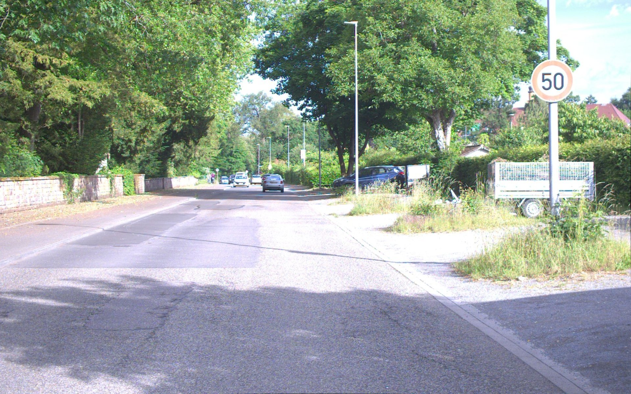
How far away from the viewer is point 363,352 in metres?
8.51

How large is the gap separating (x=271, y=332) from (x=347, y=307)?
2.06 meters

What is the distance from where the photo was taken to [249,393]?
22.6ft

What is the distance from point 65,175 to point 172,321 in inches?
1523

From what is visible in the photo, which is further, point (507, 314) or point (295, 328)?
point (507, 314)

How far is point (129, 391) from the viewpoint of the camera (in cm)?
691

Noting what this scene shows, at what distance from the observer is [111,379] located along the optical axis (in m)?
7.36

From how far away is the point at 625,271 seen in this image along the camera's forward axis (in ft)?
45.3

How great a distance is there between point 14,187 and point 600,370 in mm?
33003

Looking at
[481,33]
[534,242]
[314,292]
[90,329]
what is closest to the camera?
[90,329]

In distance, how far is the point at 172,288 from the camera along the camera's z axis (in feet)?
41.9

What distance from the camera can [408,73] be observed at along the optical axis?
5352 centimetres

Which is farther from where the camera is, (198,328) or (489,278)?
(489,278)

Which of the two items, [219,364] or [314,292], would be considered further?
[314,292]

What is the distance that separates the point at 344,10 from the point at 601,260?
161ft

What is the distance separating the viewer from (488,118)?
65805mm

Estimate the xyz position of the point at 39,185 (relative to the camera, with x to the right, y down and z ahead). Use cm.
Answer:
(-1039, -29, 4280)

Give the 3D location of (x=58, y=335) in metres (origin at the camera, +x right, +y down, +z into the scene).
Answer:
(-2.09, 1.16, 9.21)

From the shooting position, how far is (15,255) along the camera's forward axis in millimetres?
17407

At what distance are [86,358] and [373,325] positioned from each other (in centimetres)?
294

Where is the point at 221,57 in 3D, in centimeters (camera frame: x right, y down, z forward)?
(-382, -559, 4663)

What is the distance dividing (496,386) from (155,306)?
4.69m

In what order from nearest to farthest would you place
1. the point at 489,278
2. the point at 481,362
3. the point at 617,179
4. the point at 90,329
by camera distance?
the point at 481,362 < the point at 90,329 < the point at 489,278 < the point at 617,179
